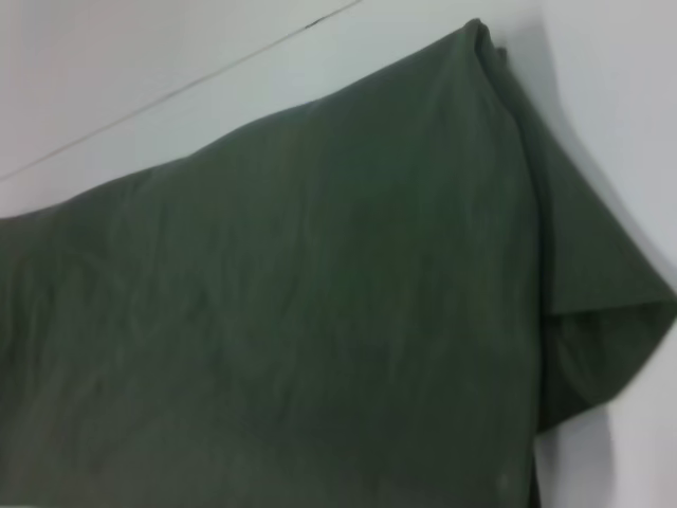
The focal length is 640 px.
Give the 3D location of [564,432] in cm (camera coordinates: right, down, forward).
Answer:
(8.4, 6.8, 24.9)

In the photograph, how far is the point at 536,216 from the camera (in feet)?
0.91

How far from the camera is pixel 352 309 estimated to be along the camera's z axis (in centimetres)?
32.1

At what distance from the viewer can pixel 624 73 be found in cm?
28.0

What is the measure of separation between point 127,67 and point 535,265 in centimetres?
41.5

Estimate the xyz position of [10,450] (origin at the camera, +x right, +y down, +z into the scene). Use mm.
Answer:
(-236, 137, 456)

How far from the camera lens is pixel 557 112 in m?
0.29

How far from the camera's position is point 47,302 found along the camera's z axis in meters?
0.50

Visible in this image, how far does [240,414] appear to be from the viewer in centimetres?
33.9

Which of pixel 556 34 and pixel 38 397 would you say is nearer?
pixel 556 34

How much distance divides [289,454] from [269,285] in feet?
0.32

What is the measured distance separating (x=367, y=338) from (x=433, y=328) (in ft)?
0.12

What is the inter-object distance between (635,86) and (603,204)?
55mm

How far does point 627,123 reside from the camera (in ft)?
0.90

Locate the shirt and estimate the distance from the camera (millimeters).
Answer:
[318, 319], 332 millimeters

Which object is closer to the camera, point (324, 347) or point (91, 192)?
point (324, 347)

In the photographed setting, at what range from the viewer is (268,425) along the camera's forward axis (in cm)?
32.4
